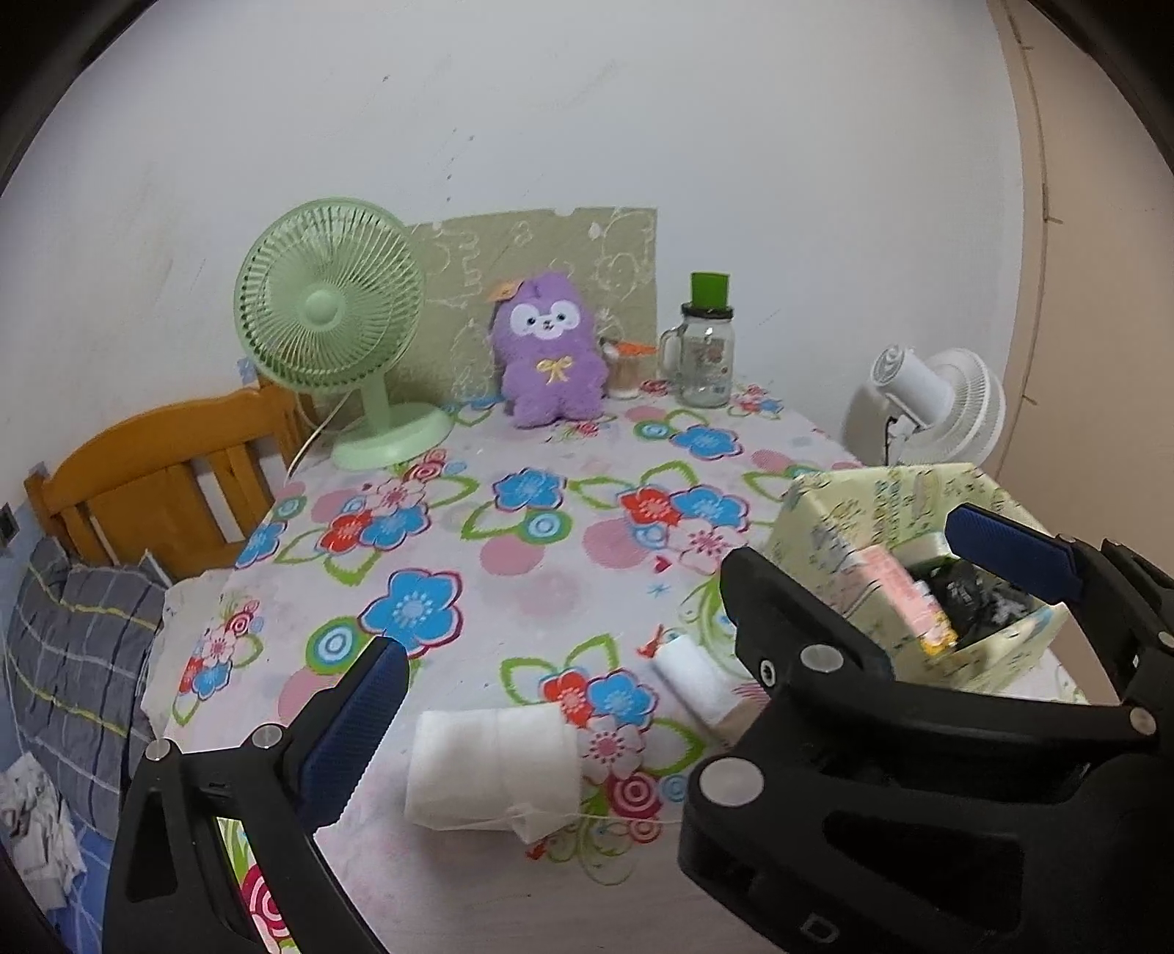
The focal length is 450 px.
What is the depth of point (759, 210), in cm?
58.4
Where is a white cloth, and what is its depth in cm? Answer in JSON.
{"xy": [499, 770], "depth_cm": 19.6}
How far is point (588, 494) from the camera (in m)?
0.438
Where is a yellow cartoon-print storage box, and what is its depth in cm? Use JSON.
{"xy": [899, 498], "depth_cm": 27.6}
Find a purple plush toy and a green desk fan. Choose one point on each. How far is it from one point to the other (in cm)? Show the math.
Purple plush toy: at (544, 332), depth ≈ 54.7 cm
Green desk fan: at (332, 282), depth ≈ 34.5 cm
Difference in the image plane ≈ 19.2 cm
Depth difference = 54.7 - 34.5 = 20.2 cm
Total distance = sqrt(difference in the image plane^2 + depth difference^2) = sqrt(19.2^2 + 20.2^2) = 27.9 cm
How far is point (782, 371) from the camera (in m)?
0.761
